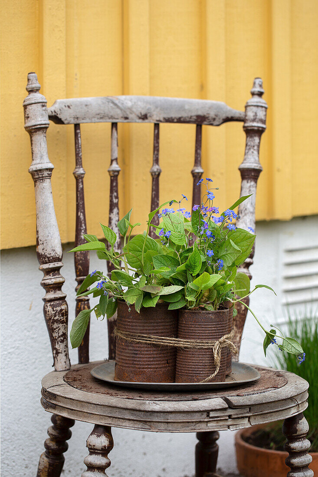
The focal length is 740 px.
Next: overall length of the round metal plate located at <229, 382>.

9.8 inches

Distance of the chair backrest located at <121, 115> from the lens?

51.9 inches

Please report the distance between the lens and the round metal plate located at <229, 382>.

41.2 inches

